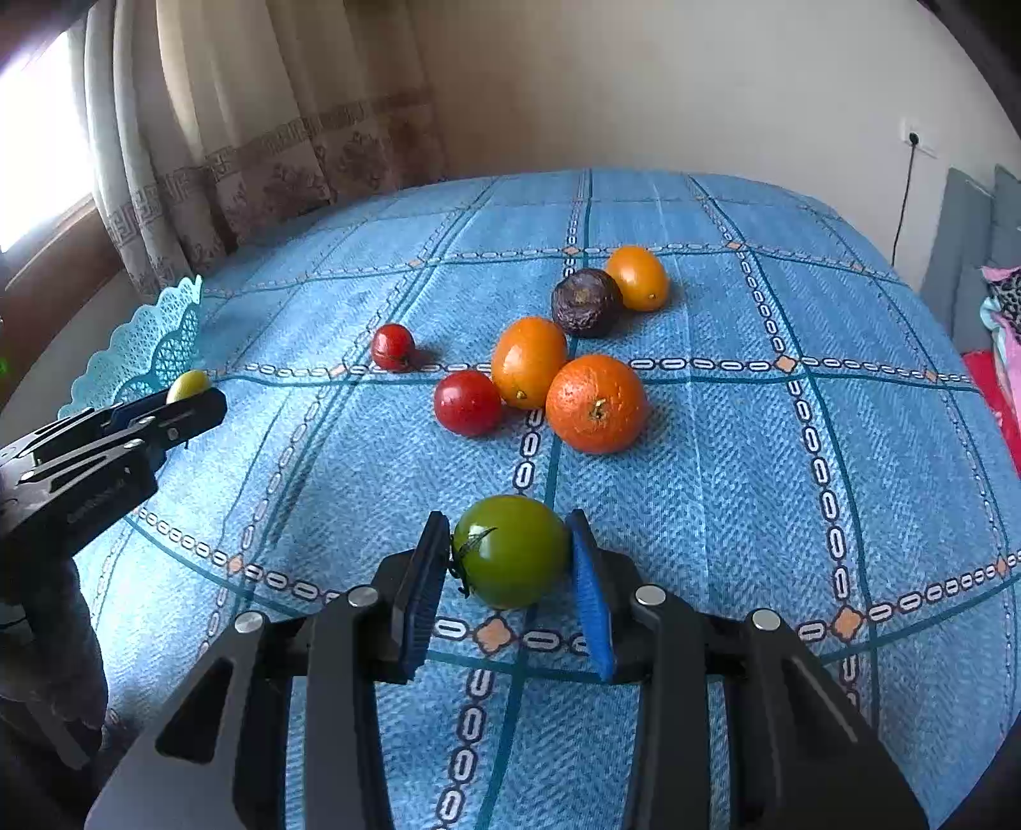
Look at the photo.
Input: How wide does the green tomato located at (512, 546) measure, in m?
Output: 0.032 meters.
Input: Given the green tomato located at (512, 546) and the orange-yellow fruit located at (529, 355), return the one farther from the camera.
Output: The orange-yellow fruit.
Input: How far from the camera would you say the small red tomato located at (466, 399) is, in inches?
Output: 6.2 inches.
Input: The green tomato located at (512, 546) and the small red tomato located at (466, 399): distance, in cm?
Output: 7.4 centimeters.
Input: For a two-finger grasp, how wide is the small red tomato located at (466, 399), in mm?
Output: 28 millimeters.
